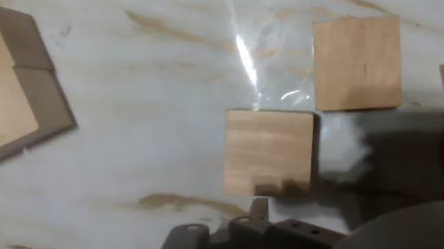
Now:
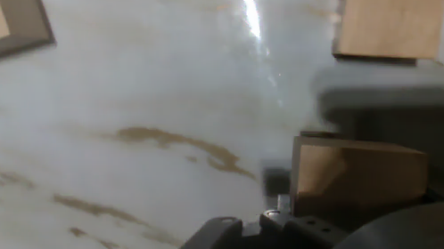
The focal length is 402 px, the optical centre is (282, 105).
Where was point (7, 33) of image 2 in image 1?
[37, 127]
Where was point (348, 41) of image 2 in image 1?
[321, 99]
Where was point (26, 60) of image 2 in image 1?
[54, 144]
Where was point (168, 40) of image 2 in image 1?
[172, 113]
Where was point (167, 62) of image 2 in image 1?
[173, 132]
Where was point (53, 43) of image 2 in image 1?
[76, 127]
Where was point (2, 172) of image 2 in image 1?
[41, 245]
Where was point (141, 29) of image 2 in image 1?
[148, 106]
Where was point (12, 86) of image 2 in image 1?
[45, 169]
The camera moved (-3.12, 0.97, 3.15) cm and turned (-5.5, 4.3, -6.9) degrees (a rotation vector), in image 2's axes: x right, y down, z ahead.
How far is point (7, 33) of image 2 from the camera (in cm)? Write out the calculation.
In image 1: (37, 127)
Lens distortion: small
With the camera's turn undone = (37, 127) rotated by (5.5, -4.3, 6.9) degrees = (-6, 55)
Shift in y = 55 − 33 = 22 px
Pixels from centre = 55 − 105 = -50 px
Depth = (focal length × move down − pixels from centre × move ahead) / shift = (402 × 0.97 − (-50) × 3.15) / 22 = (389.94 − (-157.5)) / 22 = 547.44 / 22 = 24.9 cm
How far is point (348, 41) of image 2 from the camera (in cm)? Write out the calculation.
In image 1: (321, 99)
Lens distortion: small
With the camera's turn undone = (321, 99) rotated by (5.5, -4.3, 6.9) degrees = (294, 63)
Shift in x = 294 − 348 = -54 px
Pixels from centre = 294 − 282 = 12 px
Depth = (focal length × move right − pixels from centre × move ahead) / shift = (402 × (-3.12) − 12 × 3.15) / (-54) = (-1254.24 − 37.8) / (-54) = -1292.04 / (-54) = 23.9 cm
